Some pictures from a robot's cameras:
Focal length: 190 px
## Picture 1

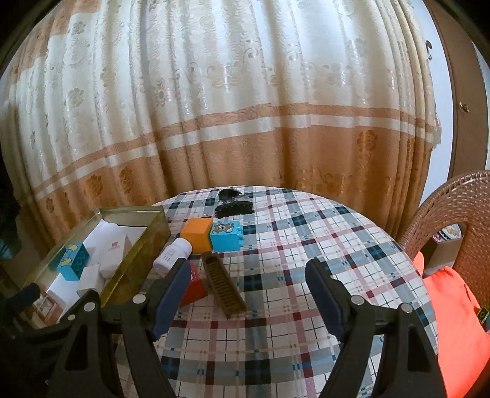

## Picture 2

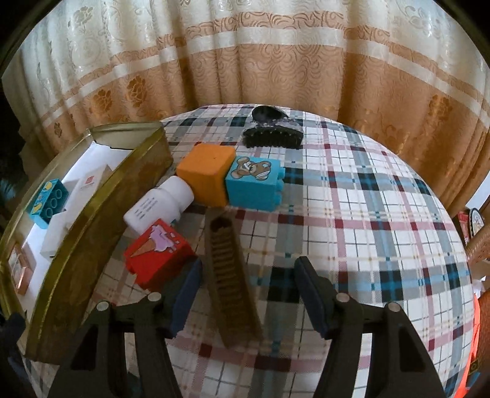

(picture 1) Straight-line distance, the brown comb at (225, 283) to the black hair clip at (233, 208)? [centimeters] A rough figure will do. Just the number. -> 16
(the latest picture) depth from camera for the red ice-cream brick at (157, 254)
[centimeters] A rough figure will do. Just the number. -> 10
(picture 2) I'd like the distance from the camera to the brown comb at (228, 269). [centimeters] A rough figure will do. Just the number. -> 11
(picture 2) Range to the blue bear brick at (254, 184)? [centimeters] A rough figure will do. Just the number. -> 14
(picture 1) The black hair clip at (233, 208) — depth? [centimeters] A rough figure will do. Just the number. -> 34
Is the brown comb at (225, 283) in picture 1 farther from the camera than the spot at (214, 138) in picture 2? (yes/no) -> no
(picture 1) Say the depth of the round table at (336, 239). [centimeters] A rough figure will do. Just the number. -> 24
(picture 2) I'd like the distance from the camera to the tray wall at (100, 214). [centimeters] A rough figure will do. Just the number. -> 12
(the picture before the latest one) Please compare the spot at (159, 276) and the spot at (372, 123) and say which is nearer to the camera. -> spot at (159, 276)
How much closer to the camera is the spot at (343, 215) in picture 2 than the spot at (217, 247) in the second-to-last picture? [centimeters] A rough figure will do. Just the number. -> 11
